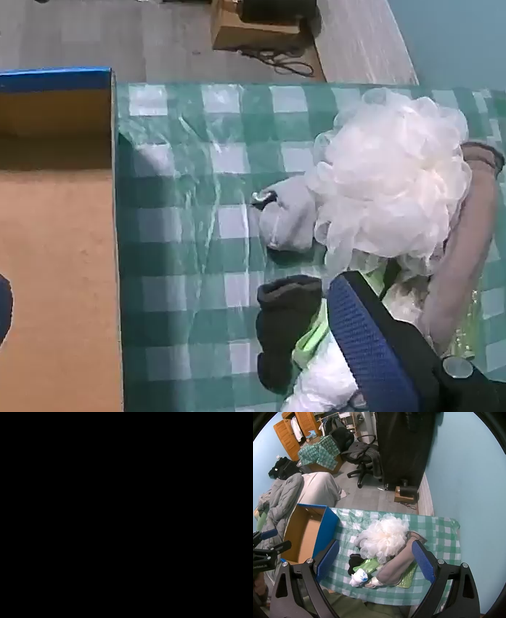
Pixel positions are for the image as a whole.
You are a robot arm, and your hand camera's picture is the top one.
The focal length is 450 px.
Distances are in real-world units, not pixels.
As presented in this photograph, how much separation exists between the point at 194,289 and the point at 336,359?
5.31 inches

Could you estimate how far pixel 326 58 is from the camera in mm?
1274

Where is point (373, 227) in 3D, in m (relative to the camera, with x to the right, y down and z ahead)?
(0.090, 0.017, 0.323)

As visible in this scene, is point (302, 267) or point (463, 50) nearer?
point (302, 267)

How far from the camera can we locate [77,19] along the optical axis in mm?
1185

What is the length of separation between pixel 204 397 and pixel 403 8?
868mm

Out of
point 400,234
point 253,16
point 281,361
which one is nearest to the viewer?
point 400,234

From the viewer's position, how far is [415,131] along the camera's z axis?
1.132ft

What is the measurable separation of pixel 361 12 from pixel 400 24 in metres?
0.181

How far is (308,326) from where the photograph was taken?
35.9cm

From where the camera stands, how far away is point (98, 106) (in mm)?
327

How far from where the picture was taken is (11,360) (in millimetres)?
318

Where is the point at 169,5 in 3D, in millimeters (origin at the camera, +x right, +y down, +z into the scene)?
(-248, -621, 1272)

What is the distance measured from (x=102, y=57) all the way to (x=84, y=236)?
971 millimetres

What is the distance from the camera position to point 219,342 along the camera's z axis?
0.373m

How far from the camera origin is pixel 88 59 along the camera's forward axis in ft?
3.810

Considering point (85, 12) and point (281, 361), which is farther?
point (85, 12)

